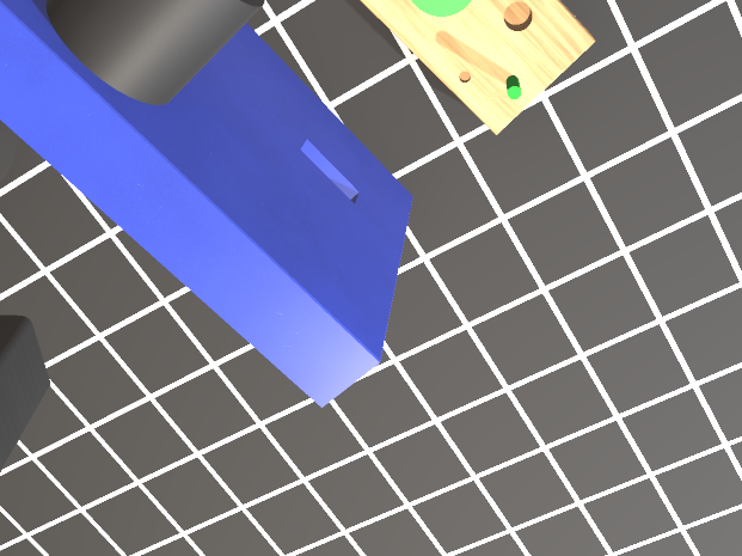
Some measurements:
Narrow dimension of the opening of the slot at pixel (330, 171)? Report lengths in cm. 1.4 centimeters
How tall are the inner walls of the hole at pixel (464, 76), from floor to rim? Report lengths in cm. 0.4 centimeters
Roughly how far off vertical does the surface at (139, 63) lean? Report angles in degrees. 62 deg
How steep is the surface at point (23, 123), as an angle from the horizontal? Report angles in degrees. 0 deg
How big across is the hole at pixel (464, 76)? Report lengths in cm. 0.5 centimeters
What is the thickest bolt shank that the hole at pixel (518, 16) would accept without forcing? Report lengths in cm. 1.1 centimeters
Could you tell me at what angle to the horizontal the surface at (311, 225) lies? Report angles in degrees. 90 deg
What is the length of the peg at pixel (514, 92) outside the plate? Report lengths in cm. 1.9 centimeters
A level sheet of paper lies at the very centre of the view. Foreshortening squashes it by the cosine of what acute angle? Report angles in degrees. 27 deg
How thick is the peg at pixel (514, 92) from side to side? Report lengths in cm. 0.5 centimeters
